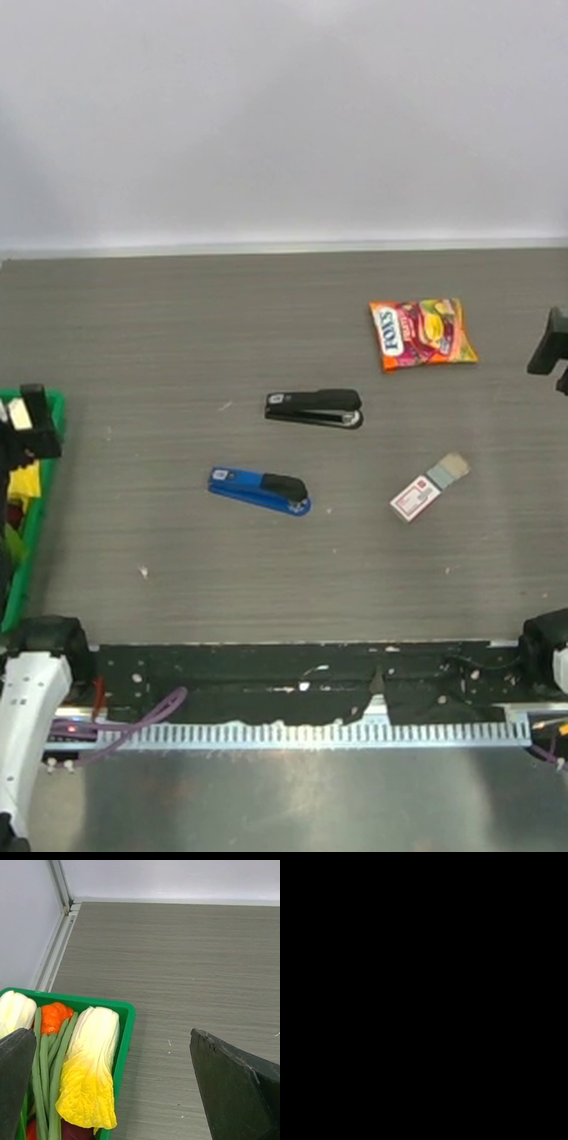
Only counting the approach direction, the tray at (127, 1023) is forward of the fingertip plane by sixteen centimetres.
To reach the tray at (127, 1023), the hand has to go right.
